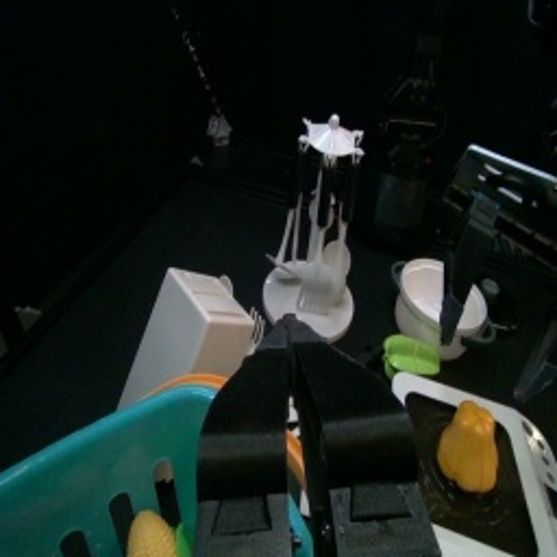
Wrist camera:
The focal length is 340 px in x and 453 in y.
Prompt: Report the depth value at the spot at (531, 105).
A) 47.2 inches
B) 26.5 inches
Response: B

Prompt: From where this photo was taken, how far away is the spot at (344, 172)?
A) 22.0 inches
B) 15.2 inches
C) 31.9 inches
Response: B

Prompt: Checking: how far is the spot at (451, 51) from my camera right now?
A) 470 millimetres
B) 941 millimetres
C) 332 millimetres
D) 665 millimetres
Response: D

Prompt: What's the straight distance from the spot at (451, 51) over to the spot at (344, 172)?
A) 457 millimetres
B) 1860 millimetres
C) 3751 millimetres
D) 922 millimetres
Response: A

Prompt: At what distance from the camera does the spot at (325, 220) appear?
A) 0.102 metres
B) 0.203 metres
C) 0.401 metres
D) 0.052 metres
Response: C

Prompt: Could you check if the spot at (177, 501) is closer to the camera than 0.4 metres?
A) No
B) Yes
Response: B

